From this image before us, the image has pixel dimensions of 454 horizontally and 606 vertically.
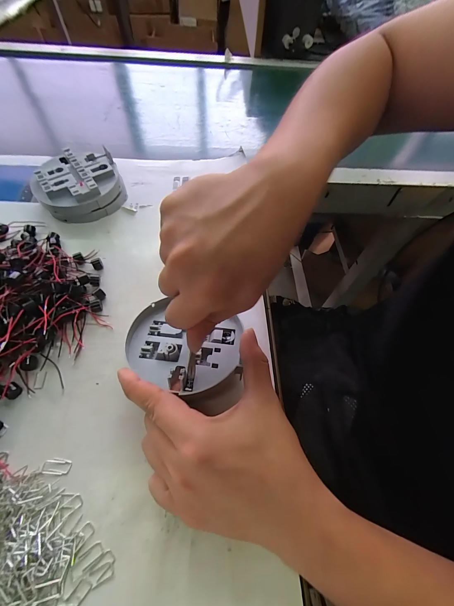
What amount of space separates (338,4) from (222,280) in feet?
3.065

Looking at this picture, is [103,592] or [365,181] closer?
[103,592]

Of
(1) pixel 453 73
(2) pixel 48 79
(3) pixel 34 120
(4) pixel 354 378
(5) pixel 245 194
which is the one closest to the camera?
(5) pixel 245 194

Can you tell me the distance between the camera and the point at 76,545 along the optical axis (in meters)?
0.180

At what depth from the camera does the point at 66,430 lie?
8.53 inches

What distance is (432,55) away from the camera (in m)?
0.219

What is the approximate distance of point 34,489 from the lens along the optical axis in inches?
7.56

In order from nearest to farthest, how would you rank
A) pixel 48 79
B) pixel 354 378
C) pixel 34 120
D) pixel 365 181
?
pixel 354 378 < pixel 365 181 < pixel 48 79 < pixel 34 120

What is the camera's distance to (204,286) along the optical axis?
0.159 metres

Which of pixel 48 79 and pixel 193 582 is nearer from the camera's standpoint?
pixel 193 582

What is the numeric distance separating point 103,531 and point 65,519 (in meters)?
0.028

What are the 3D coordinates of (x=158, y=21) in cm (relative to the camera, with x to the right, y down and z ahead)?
(-42.4, -175.1, 161.8)

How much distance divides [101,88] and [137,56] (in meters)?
0.124

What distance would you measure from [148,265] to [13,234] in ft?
0.539

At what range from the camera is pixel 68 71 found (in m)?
0.618

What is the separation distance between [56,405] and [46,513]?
0.076 m

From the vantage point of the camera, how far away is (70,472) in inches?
7.96

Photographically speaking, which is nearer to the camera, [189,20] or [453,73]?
[453,73]

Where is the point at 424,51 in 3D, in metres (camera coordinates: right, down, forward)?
(0.166, -0.212, 0.219)

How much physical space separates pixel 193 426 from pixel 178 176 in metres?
0.346

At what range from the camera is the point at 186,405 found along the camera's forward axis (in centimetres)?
18.0

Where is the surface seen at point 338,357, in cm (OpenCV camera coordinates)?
(15.6, 7.7, 36.4)

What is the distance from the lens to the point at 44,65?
0.612m
